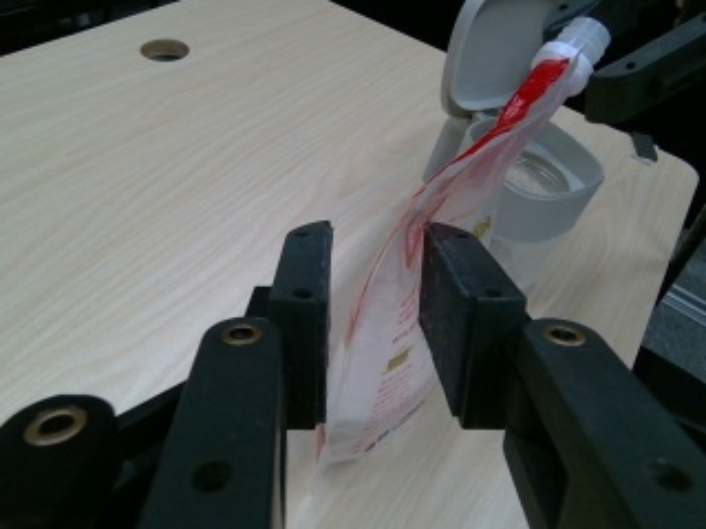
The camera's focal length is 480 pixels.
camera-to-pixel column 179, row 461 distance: 0.052 m
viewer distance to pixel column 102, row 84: 0.442 m
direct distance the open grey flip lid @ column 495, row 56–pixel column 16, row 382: 0.328 m
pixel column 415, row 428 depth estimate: 0.274 m
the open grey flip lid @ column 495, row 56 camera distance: 0.284 m
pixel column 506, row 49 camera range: 0.284 m
